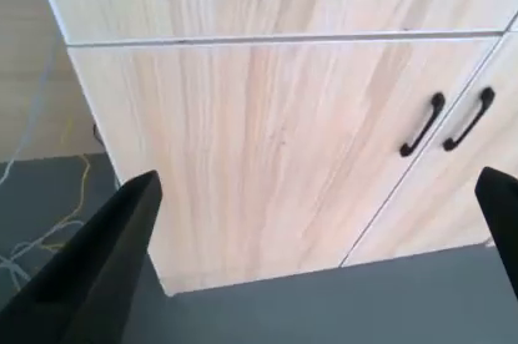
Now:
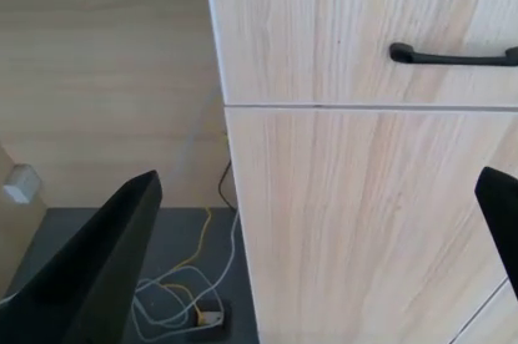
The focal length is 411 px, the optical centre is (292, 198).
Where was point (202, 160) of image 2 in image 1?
[67, 102]
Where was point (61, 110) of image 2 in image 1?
out of view
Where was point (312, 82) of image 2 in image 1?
[170, 14]
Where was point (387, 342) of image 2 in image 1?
[288, 266]
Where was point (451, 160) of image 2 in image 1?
[329, 91]
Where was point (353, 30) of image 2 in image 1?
out of view
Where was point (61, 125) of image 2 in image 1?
out of view
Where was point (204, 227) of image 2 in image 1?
[83, 177]
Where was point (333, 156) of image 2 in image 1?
[208, 96]
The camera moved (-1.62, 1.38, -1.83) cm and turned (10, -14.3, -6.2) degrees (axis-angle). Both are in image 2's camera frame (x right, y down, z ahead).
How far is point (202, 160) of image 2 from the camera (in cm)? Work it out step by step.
Same point in image 1: (67, 102)
Lens distortion: small
With the camera's turn undone = (67, 102) rotated by (-10, 14.3, 6.2) degrees = (197, 165)
Disparity in x = 197 - 202 = -5 px, too small to triangulate
Depth ≈ 119.1 cm
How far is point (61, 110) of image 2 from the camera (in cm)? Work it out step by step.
Same point in image 1: out of view, so can't triangulate
Depth ≈ 103.1 cm
